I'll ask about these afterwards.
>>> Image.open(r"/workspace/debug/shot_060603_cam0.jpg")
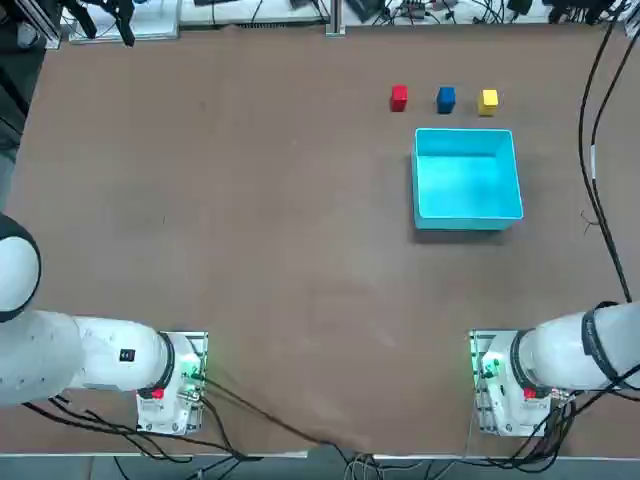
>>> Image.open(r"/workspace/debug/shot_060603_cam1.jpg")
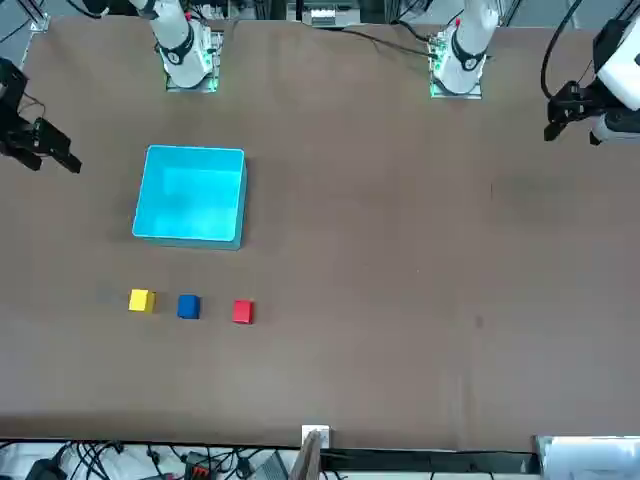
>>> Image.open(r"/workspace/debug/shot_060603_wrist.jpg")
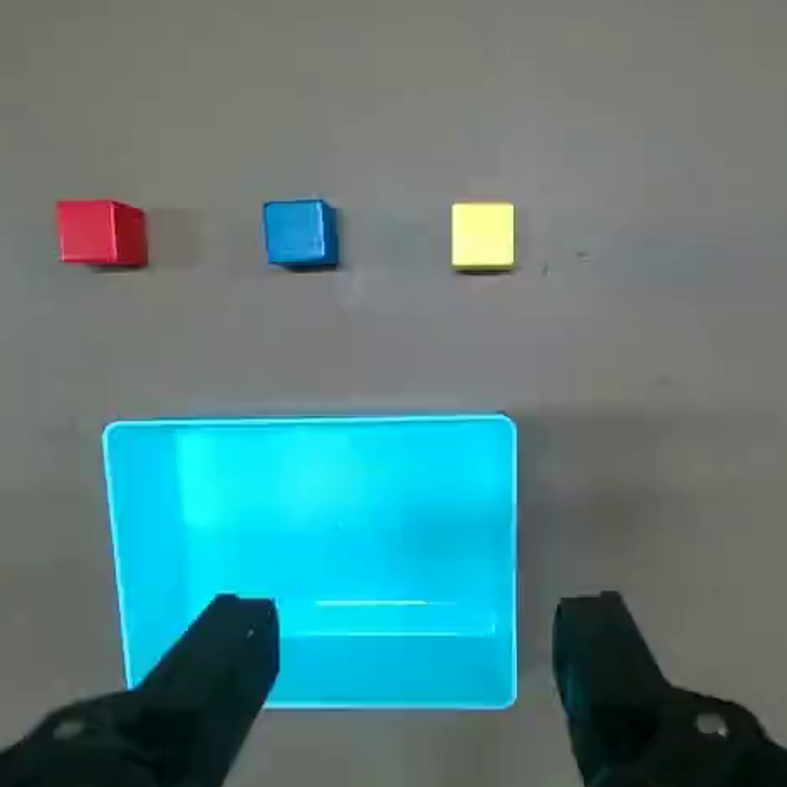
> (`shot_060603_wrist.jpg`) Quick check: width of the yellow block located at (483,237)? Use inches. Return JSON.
{"estimate_in": 2.1}
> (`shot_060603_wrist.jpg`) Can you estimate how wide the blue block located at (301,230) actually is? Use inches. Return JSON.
{"estimate_in": 2.4}
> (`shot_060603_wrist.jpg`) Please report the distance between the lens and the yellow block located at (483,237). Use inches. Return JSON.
{"estimate_in": 20.5}
